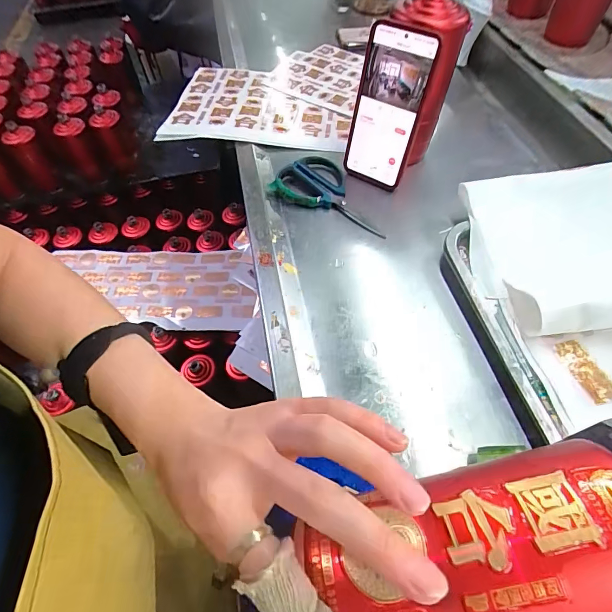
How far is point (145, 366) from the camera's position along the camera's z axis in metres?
0.267

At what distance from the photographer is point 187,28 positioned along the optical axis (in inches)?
50.36

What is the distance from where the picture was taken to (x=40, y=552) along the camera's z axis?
13.1 centimetres

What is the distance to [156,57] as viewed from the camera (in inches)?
56.17

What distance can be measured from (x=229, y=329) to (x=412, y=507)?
72.4cm

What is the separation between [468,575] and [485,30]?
868mm

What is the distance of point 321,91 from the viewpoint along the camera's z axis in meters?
0.655

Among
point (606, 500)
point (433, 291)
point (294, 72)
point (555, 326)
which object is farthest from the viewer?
point (294, 72)

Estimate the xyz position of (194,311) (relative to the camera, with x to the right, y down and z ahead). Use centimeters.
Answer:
(-25.5, 1.2, 87.1)

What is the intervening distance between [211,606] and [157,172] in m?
1.114

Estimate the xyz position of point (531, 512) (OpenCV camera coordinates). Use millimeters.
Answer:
(101, 92, 171)

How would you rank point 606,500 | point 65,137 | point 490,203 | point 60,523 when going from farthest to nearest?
point 65,137 > point 490,203 > point 606,500 > point 60,523

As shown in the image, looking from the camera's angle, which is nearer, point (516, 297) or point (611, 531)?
point (611, 531)

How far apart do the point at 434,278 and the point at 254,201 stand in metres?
0.240

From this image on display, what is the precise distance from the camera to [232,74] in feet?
2.189

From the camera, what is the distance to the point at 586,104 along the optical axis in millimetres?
575

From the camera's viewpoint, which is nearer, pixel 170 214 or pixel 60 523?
pixel 60 523

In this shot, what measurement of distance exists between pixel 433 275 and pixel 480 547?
0.298 m

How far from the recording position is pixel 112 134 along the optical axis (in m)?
1.052

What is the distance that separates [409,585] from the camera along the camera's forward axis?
0.137 meters

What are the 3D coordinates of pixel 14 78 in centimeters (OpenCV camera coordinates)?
(-93.2, -72.6, 122.0)

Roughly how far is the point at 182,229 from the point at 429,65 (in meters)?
0.843

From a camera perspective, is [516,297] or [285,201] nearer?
[516,297]
